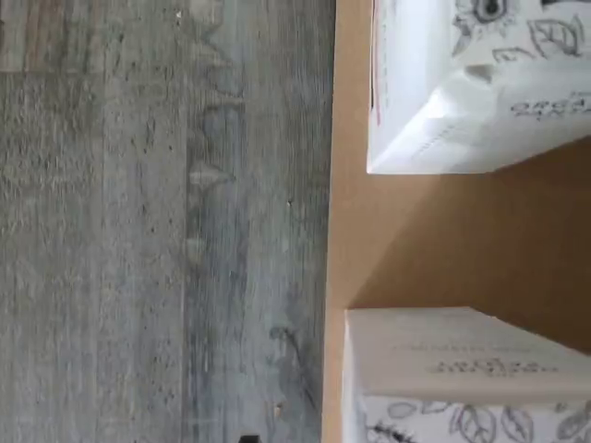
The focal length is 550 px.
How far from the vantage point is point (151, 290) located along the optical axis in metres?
0.37

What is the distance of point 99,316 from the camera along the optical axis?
14.49 inches

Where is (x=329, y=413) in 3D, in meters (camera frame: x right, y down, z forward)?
(0.014, 0.096, 0.295)

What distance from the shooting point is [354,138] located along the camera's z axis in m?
0.30

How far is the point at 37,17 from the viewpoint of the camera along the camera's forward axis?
1.216ft

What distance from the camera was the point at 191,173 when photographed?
371 millimetres

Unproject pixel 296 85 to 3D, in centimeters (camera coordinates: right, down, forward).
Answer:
(-0.4, -9.8, 37.3)

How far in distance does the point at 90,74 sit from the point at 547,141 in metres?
0.30

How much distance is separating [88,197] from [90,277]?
52 mm

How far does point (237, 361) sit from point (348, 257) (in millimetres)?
121

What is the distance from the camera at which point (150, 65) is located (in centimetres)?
37.1

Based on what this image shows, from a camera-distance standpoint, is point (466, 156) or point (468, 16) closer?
point (468, 16)

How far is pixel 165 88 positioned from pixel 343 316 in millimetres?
194

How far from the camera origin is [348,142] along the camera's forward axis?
30.2cm

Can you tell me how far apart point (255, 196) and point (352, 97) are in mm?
103

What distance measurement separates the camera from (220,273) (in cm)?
37.0

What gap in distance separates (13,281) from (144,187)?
0.10m

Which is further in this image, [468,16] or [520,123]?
[520,123]

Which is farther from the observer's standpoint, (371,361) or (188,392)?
(188,392)

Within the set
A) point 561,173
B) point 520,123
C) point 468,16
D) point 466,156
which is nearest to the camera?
point 468,16

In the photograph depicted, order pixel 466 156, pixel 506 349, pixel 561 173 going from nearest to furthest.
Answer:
pixel 506 349, pixel 466 156, pixel 561 173

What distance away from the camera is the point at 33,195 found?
36.8cm

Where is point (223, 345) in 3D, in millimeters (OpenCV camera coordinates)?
(-53, 76, 369)
